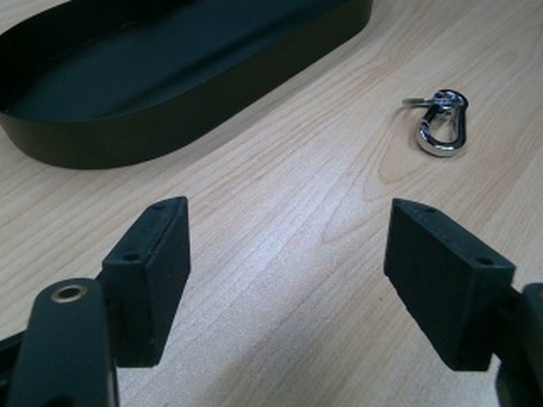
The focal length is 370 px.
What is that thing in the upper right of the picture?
It is a shiny silver metal clip that looks like a small carabiner or snap shackle.
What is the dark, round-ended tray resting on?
It is resting on a light surface with a wood-grain pattern.
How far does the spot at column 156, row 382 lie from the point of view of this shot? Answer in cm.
12.3 centimeters
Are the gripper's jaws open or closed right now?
The gripper is open, with a wide gap between its two jaws.
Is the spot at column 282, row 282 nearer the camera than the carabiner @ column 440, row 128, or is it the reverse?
the spot at column 282, row 282
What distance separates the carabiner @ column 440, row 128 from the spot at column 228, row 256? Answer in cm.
13.4 centimeters
